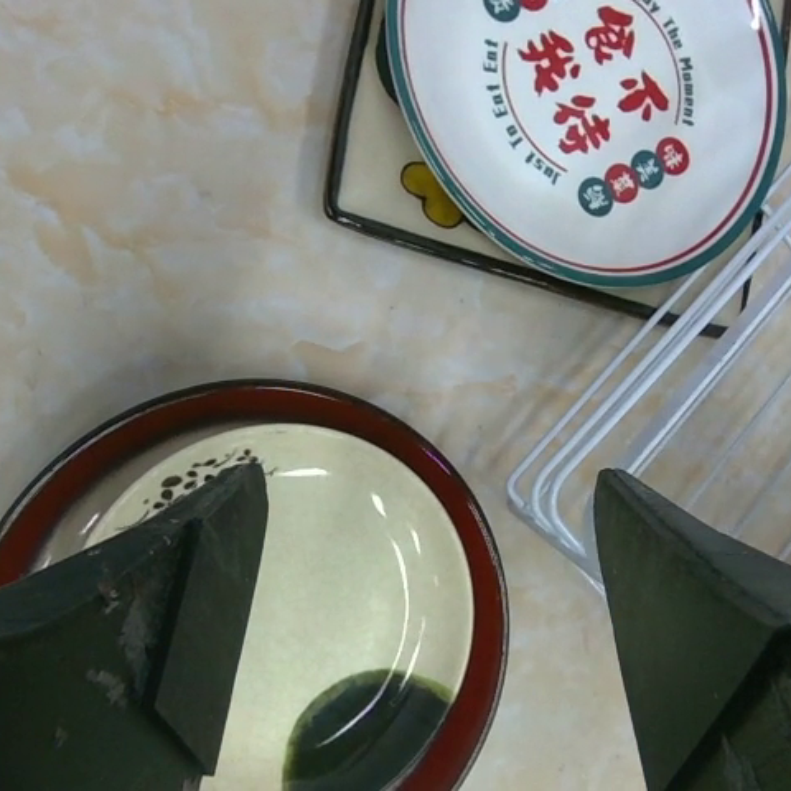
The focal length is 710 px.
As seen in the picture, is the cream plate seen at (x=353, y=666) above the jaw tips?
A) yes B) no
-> B)
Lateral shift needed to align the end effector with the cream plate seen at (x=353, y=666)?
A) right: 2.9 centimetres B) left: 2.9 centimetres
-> B)
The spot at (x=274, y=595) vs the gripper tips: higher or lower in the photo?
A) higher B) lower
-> B)
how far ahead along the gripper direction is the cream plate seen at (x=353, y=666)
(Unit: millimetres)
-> 19 millimetres
